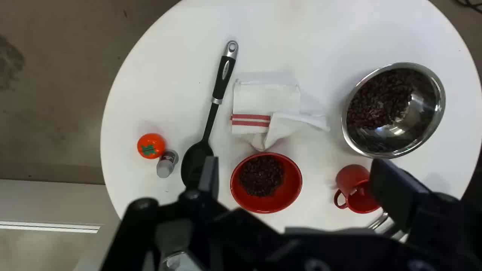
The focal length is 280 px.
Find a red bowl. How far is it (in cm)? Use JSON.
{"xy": [290, 192], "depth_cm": 60.4}
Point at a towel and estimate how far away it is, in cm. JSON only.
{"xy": [266, 98], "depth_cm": 55.0}
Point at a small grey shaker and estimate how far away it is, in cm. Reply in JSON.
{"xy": [167, 164], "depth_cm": 59.6}
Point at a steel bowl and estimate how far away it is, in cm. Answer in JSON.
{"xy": [397, 113], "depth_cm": 56.6}
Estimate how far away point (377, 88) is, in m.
0.545
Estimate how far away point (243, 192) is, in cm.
62.2
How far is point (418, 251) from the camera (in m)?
0.078
